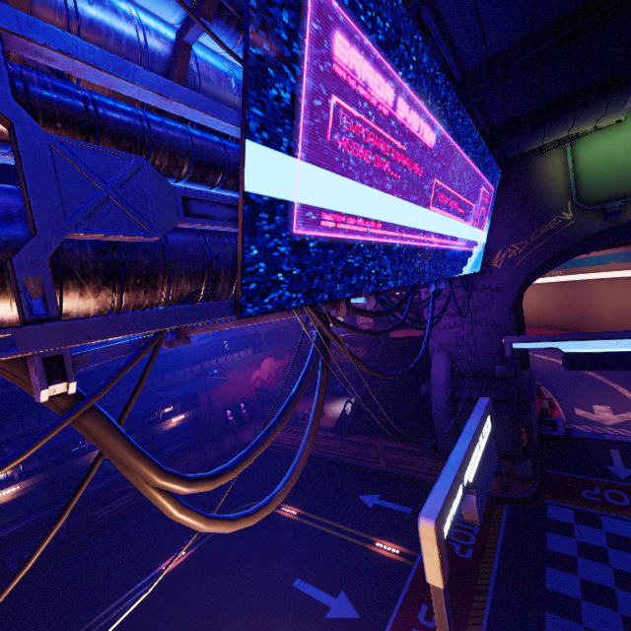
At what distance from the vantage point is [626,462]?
53.1ft

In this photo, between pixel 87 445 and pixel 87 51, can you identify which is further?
pixel 87 445

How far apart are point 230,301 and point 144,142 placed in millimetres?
1846

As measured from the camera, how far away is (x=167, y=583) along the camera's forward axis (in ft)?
44.2

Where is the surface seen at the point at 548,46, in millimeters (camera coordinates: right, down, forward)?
(5410, -6234, 7320)

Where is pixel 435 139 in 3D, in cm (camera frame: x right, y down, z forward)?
(257, -378, 678)

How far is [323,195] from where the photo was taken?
410cm

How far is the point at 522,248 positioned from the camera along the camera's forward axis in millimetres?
16547

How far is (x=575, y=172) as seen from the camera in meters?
14.4

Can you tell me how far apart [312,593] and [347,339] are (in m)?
23.7

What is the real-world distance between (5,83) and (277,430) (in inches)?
176

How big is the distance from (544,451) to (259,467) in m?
17.7

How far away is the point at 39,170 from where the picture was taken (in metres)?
2.22

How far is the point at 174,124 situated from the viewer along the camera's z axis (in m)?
3.55

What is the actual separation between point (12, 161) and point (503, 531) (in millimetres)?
18426

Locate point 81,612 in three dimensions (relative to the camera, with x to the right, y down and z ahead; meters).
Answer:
(-9.45, 12.00, 12.73)

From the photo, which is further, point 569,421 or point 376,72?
point 569,421

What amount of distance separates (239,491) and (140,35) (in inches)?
836

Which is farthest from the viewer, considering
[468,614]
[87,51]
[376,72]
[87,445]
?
[87,445]

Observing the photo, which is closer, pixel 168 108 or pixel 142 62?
pixel 168 108

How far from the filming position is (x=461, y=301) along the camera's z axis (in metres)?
18.7

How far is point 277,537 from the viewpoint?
1503 cm

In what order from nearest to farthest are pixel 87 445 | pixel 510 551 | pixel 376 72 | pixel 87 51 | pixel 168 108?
1. pixel 87 51
2. pixel 168 108
3. pixel 376 72
4. pixel 510 551
5. pixel 87 445
